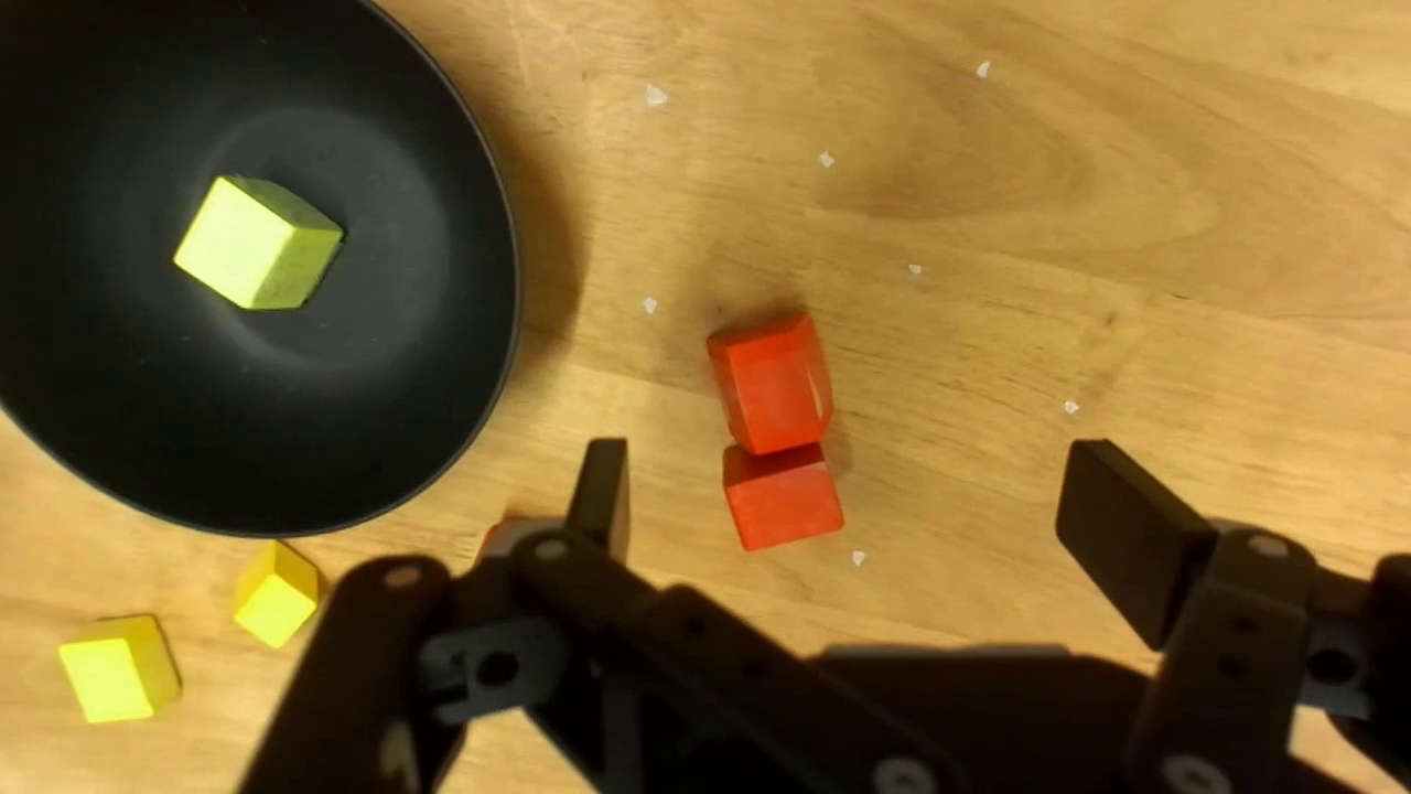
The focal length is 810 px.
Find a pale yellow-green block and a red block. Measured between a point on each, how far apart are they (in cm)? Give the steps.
Pale yellow-green block: pixel (261, 240), depth ≈ 26.0 cm
Red block: pixel (781, 494), depth ≈ 27.6 cm
Gap in the image plane ≈ 18.8 cm
Depth gap = 27.6 − 26.0 = 1.6 cm
Distance = √(gap in the image plane² + depth gap²) = √(18.8² + 1.6²) = 18.9 cm
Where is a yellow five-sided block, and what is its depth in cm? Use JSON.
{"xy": [277, 588], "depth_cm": 31.3}
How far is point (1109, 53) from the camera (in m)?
0.270
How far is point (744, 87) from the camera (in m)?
0.275
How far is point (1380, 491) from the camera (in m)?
0.313
